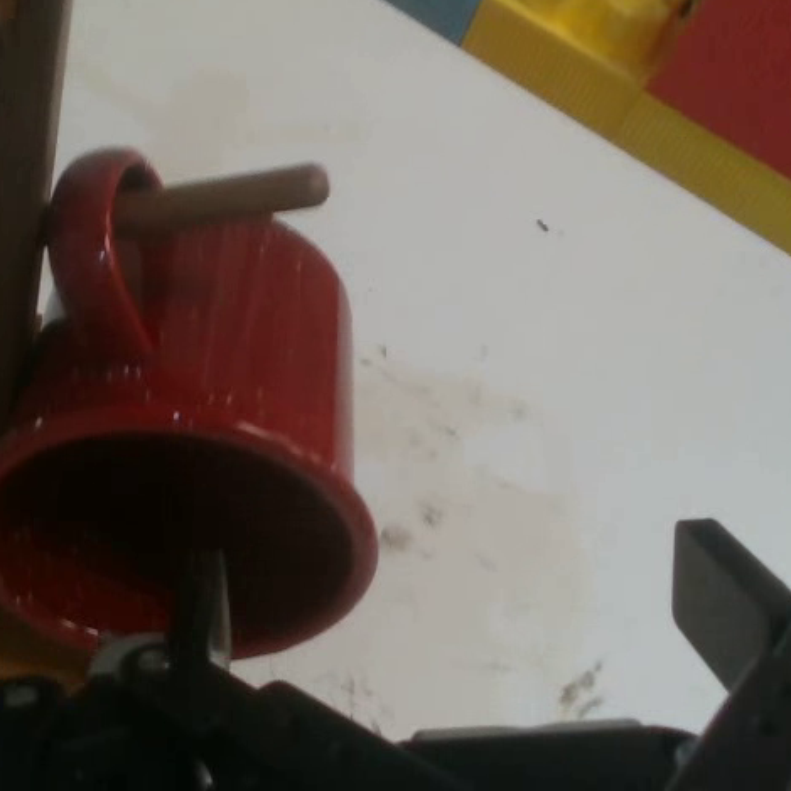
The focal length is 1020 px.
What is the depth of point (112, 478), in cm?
30.3
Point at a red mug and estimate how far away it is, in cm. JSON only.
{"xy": [181, 424], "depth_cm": 21.4}
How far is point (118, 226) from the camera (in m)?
0.221
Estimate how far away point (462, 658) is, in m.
0.349
